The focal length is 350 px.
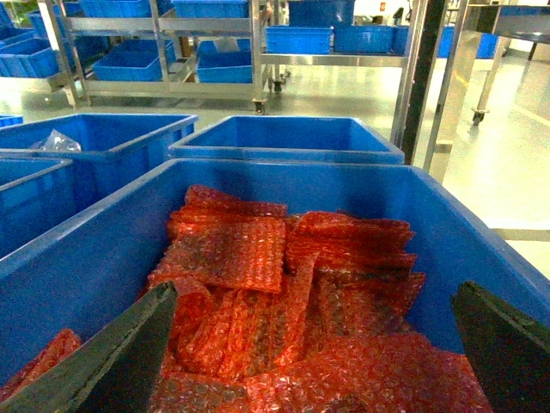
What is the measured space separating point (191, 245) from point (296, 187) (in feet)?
0.561

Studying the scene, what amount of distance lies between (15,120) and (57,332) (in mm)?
964

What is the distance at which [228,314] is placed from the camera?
0.952 feet

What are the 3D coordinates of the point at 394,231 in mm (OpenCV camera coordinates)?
(130, 20, 393)

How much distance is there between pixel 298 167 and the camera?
1.562ft

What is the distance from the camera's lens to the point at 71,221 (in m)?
0.279

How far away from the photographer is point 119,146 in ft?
1.832

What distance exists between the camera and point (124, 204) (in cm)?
34.0

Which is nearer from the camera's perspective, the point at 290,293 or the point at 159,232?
the point at 290,293

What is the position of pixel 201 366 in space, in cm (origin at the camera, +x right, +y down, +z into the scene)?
(-5.6, 10.8, 24.3)

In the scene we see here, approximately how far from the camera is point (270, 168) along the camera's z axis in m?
0.478

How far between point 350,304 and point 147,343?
0.295m

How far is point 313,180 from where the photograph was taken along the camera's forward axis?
0.481 metres

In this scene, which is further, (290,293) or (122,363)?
(290,293)

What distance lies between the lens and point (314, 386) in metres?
0.219

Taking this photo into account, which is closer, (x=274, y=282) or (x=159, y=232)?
(x=274, y=282)

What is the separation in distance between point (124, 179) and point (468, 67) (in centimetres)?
65.6

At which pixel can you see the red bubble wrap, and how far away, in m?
[284, 292], 0.347 m
